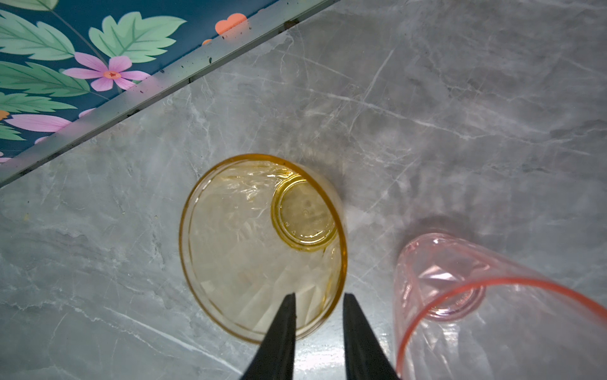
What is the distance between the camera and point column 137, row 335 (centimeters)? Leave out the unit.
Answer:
23.9
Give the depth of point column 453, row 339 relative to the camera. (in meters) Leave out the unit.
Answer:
0.168
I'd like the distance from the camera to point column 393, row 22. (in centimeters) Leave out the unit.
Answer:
16.2
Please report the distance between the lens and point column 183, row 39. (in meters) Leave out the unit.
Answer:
0.204
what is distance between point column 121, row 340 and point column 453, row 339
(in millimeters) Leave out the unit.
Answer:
345
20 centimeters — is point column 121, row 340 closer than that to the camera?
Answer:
Nope.
